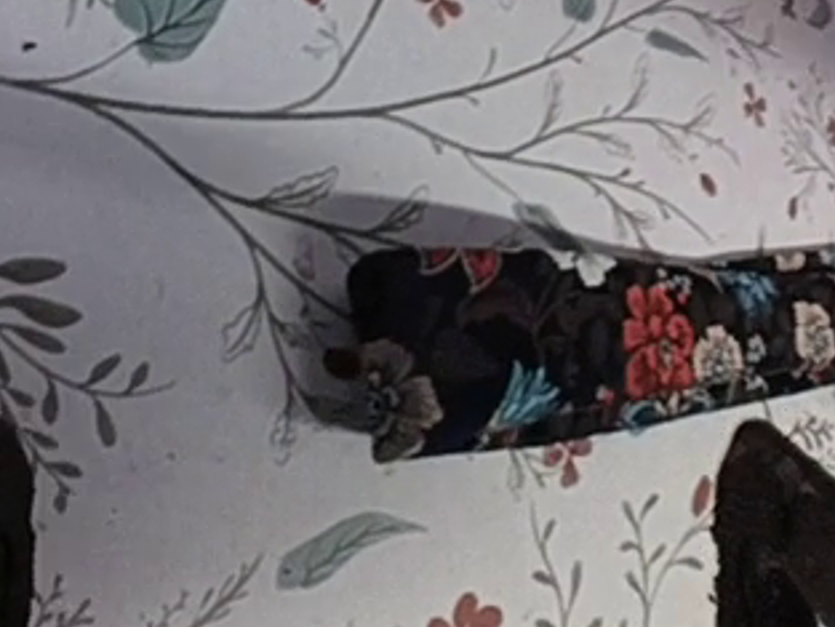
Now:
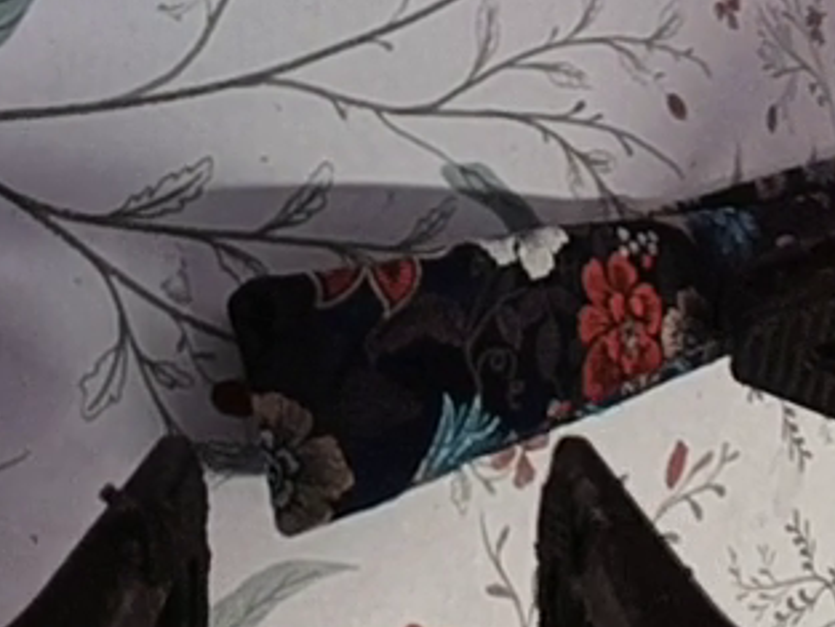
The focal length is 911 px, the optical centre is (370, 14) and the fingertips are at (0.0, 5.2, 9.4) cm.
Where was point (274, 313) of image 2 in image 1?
[386, 275]
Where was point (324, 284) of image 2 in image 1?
[427, 255]
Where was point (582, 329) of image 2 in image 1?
[627, 336]
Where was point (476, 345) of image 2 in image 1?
[540, 330]
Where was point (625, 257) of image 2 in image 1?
[663, 290]
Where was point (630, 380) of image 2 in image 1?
[665, 390]
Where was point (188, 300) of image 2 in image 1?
[311, 277]
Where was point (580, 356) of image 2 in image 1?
[624, 357]
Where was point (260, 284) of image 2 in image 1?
[375, 255]
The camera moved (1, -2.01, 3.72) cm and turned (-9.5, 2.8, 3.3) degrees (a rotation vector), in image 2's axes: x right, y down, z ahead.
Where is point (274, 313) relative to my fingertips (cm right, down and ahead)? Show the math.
Match in image 1: (386, 275)
Lens distortion: small
Without the rotation = (386, 275) rotated by (9.5, -2.8, -3.3) degrees = (352, 118)
Parallax in y = 118 - 313 = -195 px
Pixels from centre = 118 - 14 = 104 px
Depth = (focal length * move down - pixels from centre * move ahead) / parallax = (911 * (-2.01) - 104 * 3.72) / (-195) = (-1831.11 - 386.88) / (-195) = -2217.99 / (-195) = 11.4 cm
Right of the camera ~ -1.3 cm
Down from the camera ~ 3.9 cm
Offset = (right, down, depth) - fingertips = (-1.3, 3.9, 11.4) - (0.0, 5.2, 9.4) = (-1.3, -1.3, 2.0) cm
Between the fingers? no
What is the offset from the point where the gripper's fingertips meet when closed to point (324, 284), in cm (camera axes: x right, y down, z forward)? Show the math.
Match in image 1: (427, 255)
Lens distortion: small
Without the rotation = (427, 255) rotated by (9.5, -2.8, -3.3) degrees = (390, 96)
Parallax in y = 96 - 284 = -188 px
Pixels from centre = 96 - 14 = 82 px
Depth = (focal length * move down - pixels from centre * move ahead) / parallax = (911 * (-2.01) - 82 * 3.72) / (-188) = (-1831.11 - 305.04) / (-188) = -2136.15 / (-188) = 11.4 cm
Right of the camera = (x - centre x) * depth / focal length = (324 - 370) * 11.4 / 911 = -0.6 cm
Down from the camera = (y - centre y) * depth / focal length = (284 - 14) * 11.4 / 911 = 3.4 cm
Offset = (right, down, depth) - fingertips = (-0.6, 3.4, 11.4) - (0.0, 5.2, 9.4) = (-0.6, -1.8, 2.0) cm
Between the fingers? no
